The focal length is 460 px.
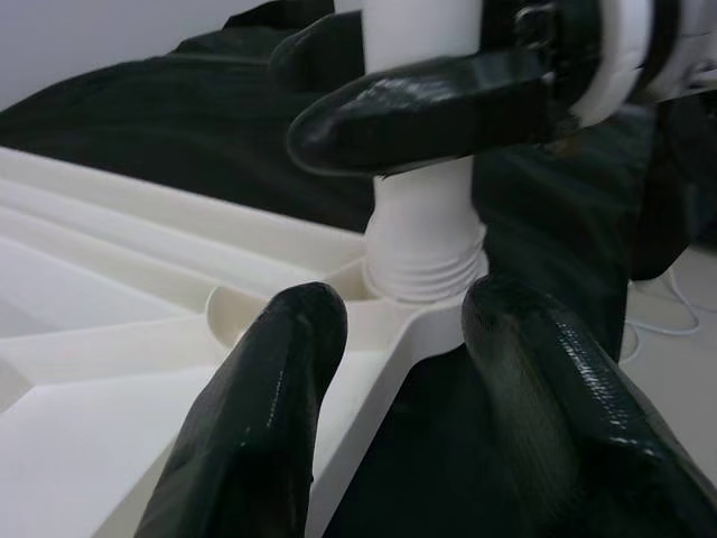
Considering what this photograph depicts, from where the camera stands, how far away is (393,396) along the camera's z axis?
0.549 feet

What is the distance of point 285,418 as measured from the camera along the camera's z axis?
60 mm

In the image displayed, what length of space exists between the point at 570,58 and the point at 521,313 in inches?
3.43

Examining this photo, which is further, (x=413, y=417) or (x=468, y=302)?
(x=413, y=417)

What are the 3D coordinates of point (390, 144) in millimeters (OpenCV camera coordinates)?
(7, -30, 108)

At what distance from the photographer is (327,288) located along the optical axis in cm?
9.7

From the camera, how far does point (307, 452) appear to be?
0.211 ft

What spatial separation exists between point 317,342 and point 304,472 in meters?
0.02

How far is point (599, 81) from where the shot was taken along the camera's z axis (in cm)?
12.8

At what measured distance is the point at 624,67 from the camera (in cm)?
12.6

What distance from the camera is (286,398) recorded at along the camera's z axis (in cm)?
6.2

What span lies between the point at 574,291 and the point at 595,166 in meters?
0.12

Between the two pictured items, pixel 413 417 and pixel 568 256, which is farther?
pixel 568 256

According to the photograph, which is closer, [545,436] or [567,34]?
[545,436]

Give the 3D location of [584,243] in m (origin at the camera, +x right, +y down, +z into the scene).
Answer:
(0.120, -0.014, 0.247)

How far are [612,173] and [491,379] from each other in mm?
264

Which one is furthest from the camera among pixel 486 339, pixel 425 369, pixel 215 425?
pixel 425 369

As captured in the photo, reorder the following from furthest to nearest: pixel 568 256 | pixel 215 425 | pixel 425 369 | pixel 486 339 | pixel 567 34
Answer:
pixel 568 256, pixel 425 369, pixel 567 34, pixel 486 339, pixel 215 425

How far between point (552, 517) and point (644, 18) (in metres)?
0.13

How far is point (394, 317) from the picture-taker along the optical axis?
0.17 m

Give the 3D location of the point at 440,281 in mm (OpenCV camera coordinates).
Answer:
(28, 5, 166)

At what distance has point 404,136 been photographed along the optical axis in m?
0.11

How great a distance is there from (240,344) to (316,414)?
0.053ft
